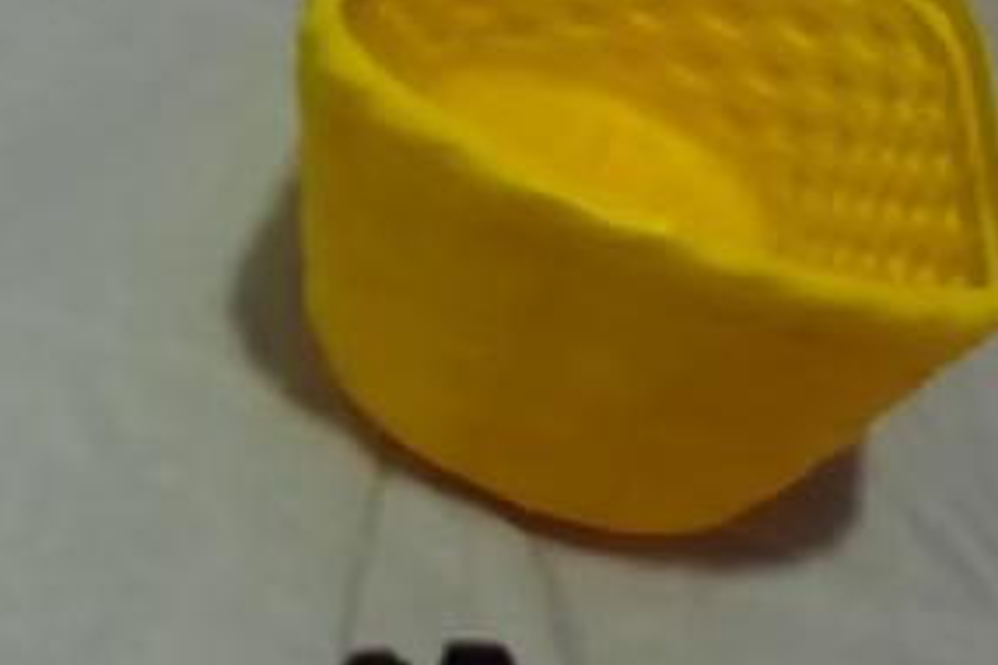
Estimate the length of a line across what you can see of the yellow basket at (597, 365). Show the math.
Actual size ≈ 16.1 cm
Edges: (304, 5), (953, 359)
Size in pixels = √((953 − 304)² + (359 − 5)²) = 739 px
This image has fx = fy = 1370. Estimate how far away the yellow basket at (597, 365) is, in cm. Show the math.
Distance = focal length × actual size ÷ size in pixels = 1370 × 16.1 ÷ 739 = 29.8 cm
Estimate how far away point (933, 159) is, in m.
0.386
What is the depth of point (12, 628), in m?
0.280
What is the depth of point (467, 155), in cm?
26.4
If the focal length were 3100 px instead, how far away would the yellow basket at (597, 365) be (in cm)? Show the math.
Distance = focal length × actual size ÷ size in pixels = 3100 × 16.1 ÷ 739 = 67.5 cm
